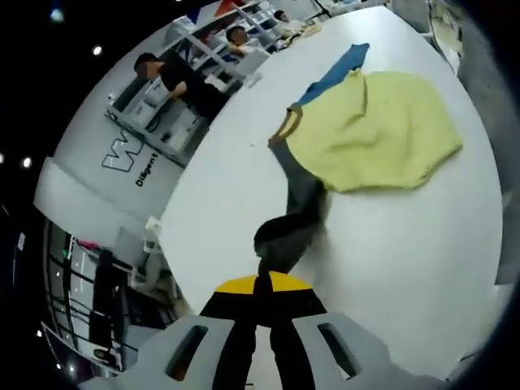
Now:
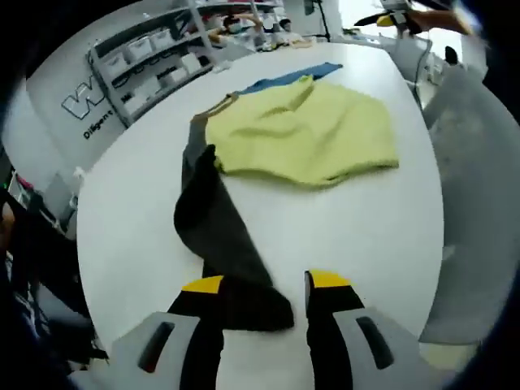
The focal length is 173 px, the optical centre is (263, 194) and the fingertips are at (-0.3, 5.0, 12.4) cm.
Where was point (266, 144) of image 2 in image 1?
[360, 156]
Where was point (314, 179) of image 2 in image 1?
[412, 182]
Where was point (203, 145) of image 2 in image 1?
[302, 170]
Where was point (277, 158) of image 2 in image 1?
[377, 169]
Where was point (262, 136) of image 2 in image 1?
[352, 148]
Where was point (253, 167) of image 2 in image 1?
[363, 184]
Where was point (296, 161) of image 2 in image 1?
[392, 167]
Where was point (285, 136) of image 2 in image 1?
[373, 143]
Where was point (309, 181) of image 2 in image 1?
[409, 185]
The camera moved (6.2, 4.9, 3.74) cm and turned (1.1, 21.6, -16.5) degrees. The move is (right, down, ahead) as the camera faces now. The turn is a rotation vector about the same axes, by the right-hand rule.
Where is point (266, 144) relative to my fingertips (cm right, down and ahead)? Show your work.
Same point in image 1: (360, 156)
Lens distortion: large, but it has little effect on this depth
Without the rotation = (360, 156) rotated by (-1.1, -21.6, 16.5) degrees = (292, 181)
Parallax in y = 181 − 144 = 37 px
Pixels from centre = 181 − 194 = -13 px
Depth = (focal length × move down − pixels from centre × move ahead) ÷ parallax = (173 × 4.9 − (-13) × 3.74) ÷ 37 = (847.7 − (-48.62)) ÷ 37 = 896.32 ÷ 37 = 24.2 cm
Right of the camera ≈ 0.4 cm
Down from the camera ≈ -7.3 cm
From the fingertips = (right, down, depth) − fingertips = (0.4, -7.3, 24.2) − (-0.3, 5.0, 12.4) = (0.7, -12.3, 11.8) cm
Between the fingers? no
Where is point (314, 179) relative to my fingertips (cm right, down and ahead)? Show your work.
Same point in image 1: (412, 182)
Lens distortion: too large to triangulate
Estimated depth ≈ 18.0 cm
Right of the camera ≈ 5.5 cm
Down from the camera ≈ -1.6 cm
From the fingertips = (right, down, depth) − fingertips = (5.5, -1.6, 18.0) − (-0.3, 5.0, 12.4) = (5.8, -6.6, 5.6) cm
Between the fingers? no
